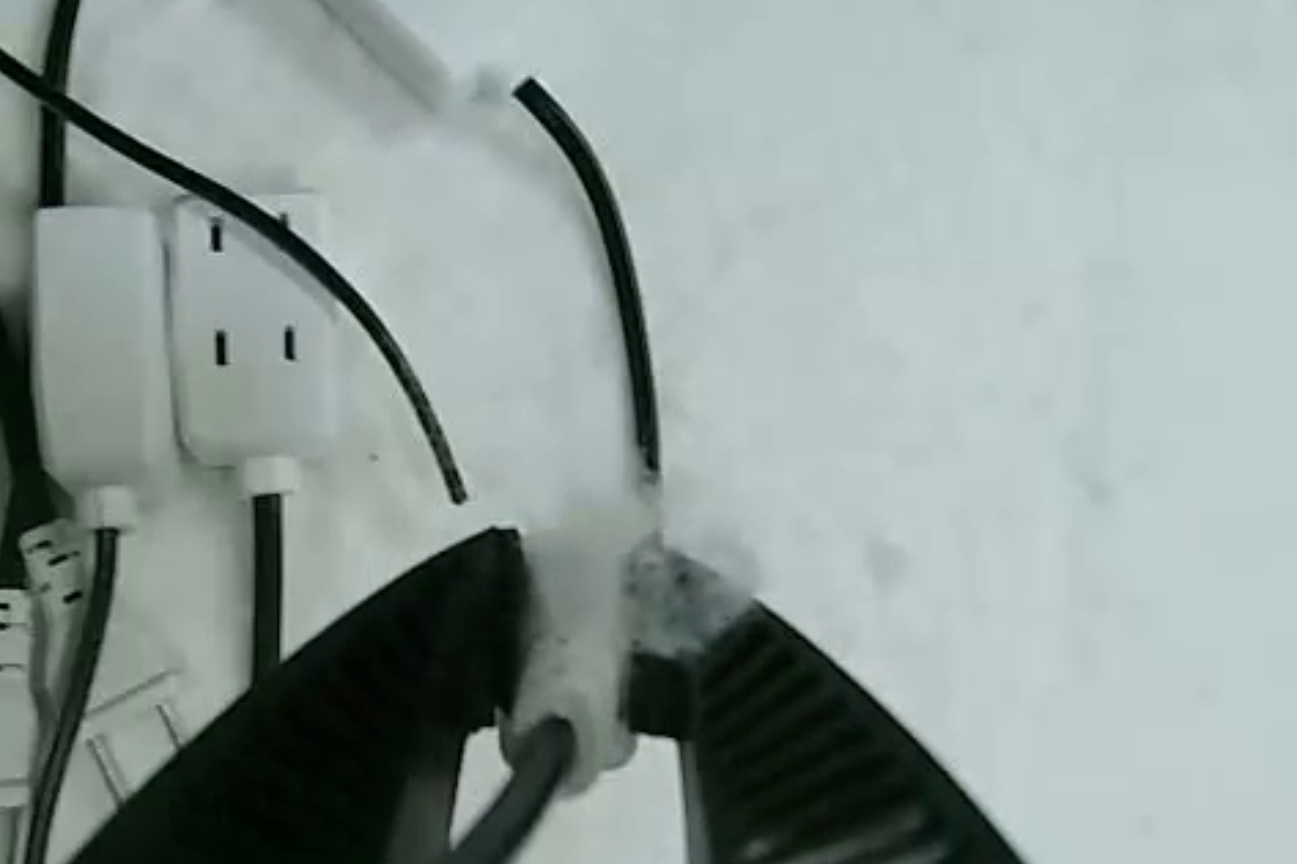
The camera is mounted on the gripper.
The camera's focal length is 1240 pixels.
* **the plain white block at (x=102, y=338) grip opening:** 2 centimetres
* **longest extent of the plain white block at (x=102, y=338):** 5 centimetres
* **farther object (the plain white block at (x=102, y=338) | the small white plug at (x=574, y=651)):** the plain white block
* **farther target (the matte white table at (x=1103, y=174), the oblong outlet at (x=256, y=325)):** the matte white table
